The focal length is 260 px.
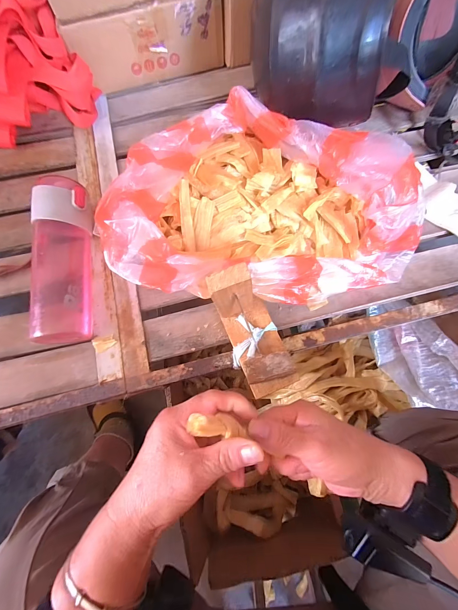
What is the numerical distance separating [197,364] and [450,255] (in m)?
0.393

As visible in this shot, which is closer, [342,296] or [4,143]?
[342,296]

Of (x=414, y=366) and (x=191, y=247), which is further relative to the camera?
(x=414, y=366)

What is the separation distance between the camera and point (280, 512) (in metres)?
0.491

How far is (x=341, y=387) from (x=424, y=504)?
0.885ft

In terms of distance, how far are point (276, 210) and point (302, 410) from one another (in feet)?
0.783

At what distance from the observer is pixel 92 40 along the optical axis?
16.63 inches

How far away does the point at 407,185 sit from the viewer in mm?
285

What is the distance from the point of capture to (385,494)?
21.7cm

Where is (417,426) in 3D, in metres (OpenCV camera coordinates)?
(0.264, 0.170, 0.370)

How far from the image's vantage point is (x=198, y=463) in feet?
0.644

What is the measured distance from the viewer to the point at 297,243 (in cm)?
33.4

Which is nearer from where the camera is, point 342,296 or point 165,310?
point 342,296

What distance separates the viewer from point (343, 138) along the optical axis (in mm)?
302

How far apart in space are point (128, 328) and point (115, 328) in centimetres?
1.8

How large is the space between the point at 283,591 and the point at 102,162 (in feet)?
3.030

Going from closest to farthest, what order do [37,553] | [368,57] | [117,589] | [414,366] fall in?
1. [117,589]
2. [37,553]
3. [368,57]
4. [414,366]

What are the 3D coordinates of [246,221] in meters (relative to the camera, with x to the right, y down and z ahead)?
(0.023, -0.108, 0.340)

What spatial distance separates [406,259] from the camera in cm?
34.7

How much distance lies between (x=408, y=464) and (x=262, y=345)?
17.4 centimetres

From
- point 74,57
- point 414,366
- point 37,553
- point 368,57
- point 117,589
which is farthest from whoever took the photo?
point 414,366

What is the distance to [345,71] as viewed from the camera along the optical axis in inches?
11.59

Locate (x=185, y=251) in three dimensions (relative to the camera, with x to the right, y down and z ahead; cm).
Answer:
(-5.9, -7.2, 35.6)
